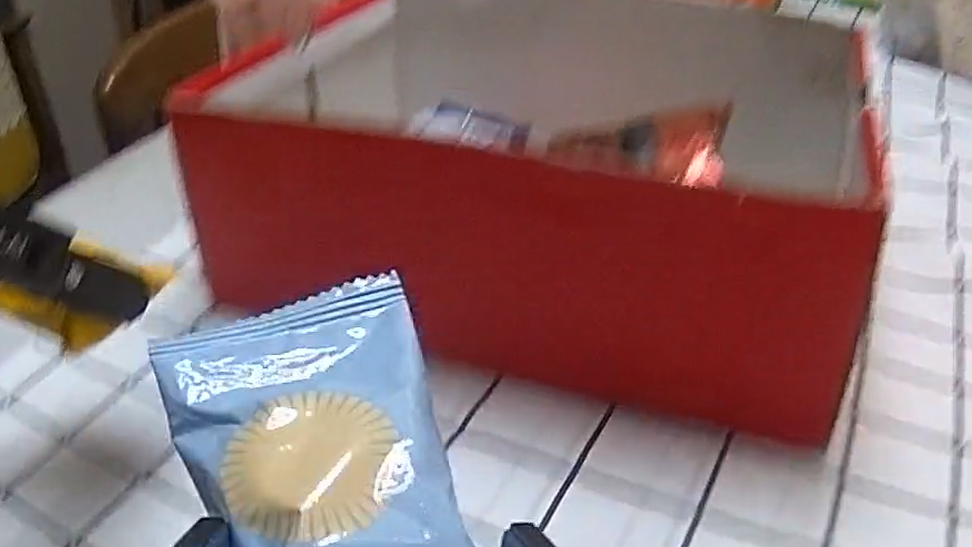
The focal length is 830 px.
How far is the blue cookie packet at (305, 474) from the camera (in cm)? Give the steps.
Real span ≈ 4.5 cm
Endpoints: (200, 495), (443, 448)
Span in pixels = sqrt((443 - 200)^2 + (495 - 448)^2) = 248 px
Depth = focal length * real span / span in pixels = 830 * 4.5 / 248 = 15.1 cm
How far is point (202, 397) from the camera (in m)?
0.160
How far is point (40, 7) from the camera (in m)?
1.926
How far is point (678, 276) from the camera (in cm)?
25.4
